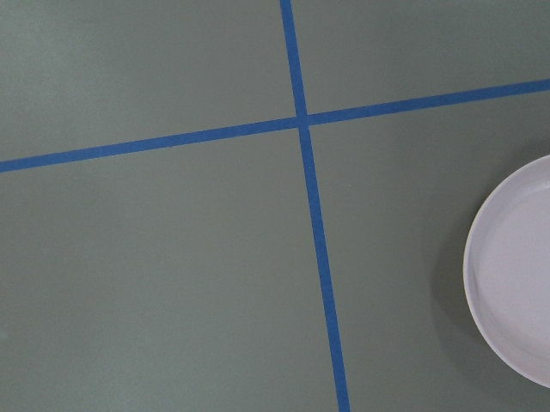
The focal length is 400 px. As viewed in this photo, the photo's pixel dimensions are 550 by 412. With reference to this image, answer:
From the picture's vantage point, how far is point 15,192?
1.229 feet

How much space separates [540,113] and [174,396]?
16.39 inches

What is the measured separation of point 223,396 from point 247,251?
0.134m

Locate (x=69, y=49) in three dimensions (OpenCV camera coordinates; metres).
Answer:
(-0.193, -0.149, 0.374)

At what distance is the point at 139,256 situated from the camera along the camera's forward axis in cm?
36.8

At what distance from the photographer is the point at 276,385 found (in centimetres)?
36.1

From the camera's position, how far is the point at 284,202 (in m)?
0.363

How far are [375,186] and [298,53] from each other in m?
0.140

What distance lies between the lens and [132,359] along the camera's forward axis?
367 millimetres

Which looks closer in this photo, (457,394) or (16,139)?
(457,394)

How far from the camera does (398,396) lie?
355mm

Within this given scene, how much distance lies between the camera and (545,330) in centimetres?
34.4

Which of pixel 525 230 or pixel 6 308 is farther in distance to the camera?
pixel 6 308

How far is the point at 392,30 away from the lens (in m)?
0.360

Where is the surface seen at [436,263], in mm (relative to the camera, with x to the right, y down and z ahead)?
(144, 50, 355)

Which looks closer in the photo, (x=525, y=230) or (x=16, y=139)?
(x=525, y=230)

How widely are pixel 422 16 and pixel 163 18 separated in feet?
0.776

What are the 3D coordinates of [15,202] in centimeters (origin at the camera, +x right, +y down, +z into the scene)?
(-24.4, -0.5, 37.4)

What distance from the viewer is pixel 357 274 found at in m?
0.359

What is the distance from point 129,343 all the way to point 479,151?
363 millimetres

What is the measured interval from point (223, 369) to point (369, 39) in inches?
12.90
